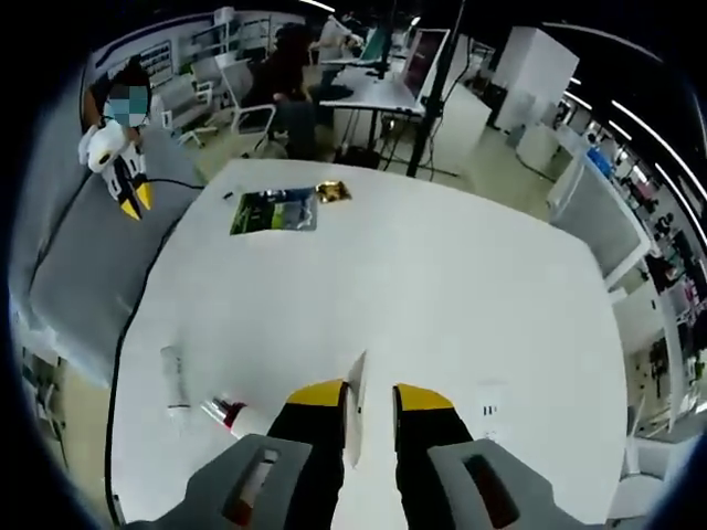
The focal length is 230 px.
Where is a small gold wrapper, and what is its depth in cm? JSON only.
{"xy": [329, 192], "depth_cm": 43.4}
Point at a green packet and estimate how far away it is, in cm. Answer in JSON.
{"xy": [271, 209], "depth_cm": 38.9}
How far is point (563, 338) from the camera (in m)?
0.345
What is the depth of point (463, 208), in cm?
48.0
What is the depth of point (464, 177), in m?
1.945
